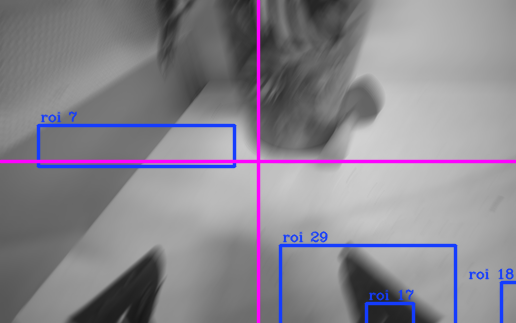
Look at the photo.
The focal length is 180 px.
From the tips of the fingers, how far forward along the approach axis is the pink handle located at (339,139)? approx. 14.7 cm
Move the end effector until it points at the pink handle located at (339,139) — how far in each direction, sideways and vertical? 10.5 cm to the right and 0.8 cm up
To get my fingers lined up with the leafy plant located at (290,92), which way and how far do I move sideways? 4.0 cm to the right
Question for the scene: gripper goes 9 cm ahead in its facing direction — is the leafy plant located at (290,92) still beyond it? yep
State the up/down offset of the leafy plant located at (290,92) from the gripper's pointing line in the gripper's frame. 5.9 cm up
